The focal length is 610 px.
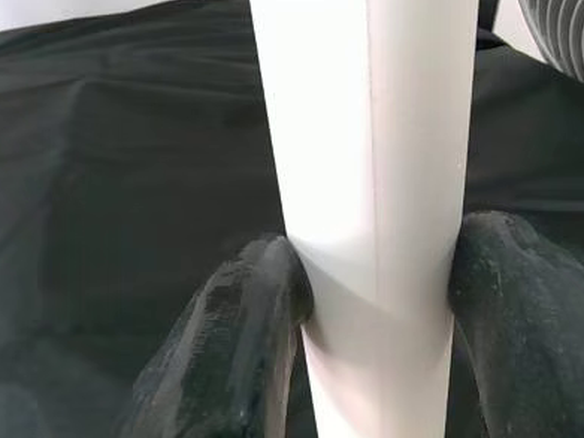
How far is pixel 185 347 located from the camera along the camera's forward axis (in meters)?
0.069

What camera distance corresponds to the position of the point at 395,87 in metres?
0.075

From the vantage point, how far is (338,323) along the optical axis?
97mm

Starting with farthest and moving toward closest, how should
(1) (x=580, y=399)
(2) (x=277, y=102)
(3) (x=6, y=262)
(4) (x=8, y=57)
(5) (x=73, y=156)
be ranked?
1. (4) (x=8, y=57)
2. (5) (x=73, y=156)
3. (3) (x=6, y=262)
4. (2) (x=277, y=102)
5. (1) (x=580, y=399)

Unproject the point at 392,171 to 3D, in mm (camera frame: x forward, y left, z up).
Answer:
(81, -14, 7)

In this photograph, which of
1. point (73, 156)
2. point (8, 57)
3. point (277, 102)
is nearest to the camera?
point (277, 102)

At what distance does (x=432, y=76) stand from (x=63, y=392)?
143mm

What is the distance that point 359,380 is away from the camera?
104mm

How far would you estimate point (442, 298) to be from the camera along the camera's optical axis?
0.094m

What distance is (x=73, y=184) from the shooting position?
0.917 ft

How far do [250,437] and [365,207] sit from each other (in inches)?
1.41

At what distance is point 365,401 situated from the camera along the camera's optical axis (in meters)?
0.107

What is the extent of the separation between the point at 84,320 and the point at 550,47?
0.327 metres

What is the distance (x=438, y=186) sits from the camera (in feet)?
0.274

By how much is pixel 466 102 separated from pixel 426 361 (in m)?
0.044

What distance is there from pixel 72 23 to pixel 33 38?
34mm

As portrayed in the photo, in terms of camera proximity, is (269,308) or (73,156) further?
(73,156)

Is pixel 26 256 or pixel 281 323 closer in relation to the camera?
pixel 281 323

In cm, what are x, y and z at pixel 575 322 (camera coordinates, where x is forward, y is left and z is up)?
(6.4, -3.0, -1.1)

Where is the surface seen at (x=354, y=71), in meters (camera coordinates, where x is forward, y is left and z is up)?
(0.075, -0.008, 0.019)

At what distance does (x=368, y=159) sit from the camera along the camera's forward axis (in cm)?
8.0

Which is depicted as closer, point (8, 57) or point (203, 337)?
point (203, 337)
